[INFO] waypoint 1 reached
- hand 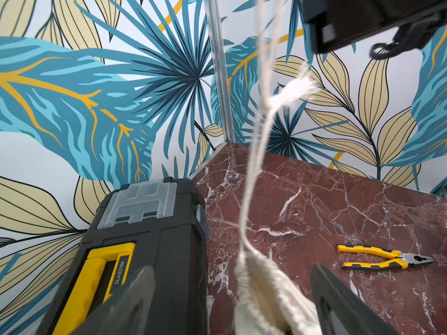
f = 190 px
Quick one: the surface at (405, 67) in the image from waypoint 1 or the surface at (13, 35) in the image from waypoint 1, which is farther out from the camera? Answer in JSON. {"value": "surface at (405, 67) in the image from waypoint 1"}
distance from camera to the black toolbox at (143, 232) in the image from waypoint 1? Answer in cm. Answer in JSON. {"value_cm": 31.0}
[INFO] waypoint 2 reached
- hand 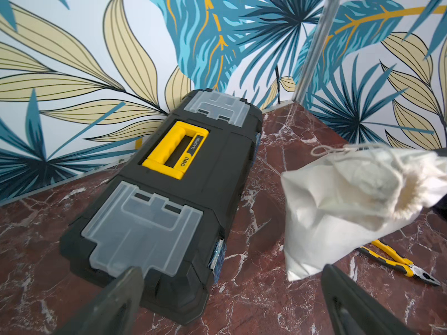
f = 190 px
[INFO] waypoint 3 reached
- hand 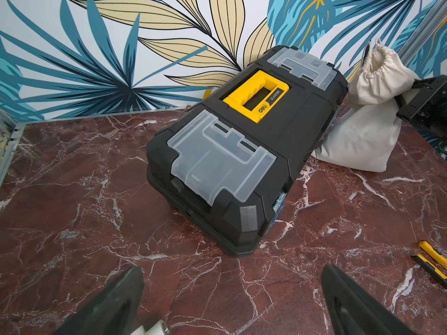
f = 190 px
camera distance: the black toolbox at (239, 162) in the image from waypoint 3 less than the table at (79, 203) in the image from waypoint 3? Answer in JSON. {"value": true}
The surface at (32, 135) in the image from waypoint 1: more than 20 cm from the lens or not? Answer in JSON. {"value": true}
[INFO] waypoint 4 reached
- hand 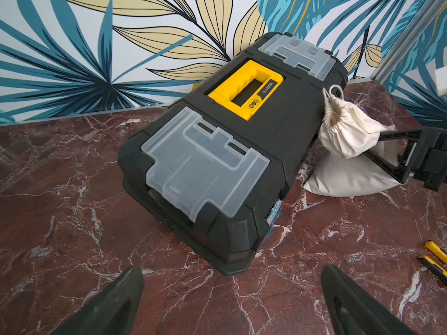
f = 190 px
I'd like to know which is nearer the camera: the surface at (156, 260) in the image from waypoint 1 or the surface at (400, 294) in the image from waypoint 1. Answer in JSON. {"value": "surface at (156, 260) in the image from waypoint 1"}
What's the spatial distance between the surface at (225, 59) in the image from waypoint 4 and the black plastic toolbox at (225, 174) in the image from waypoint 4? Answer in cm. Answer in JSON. {"value_cm": 39.6}
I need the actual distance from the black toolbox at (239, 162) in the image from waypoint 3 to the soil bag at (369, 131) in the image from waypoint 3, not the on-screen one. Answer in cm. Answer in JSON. {"value_cm": 31.7}
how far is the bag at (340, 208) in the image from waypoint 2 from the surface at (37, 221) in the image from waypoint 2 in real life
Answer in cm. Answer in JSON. {"value_cm": 58.3}
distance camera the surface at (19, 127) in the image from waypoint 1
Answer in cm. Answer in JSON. {"value_cm": 32.9}
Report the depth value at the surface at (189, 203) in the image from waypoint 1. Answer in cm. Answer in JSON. {"value_cm": 35.9}
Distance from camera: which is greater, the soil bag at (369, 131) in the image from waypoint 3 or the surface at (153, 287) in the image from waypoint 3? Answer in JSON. {"value": "soil bag at (369, 131) in the image from waypoint 3"}
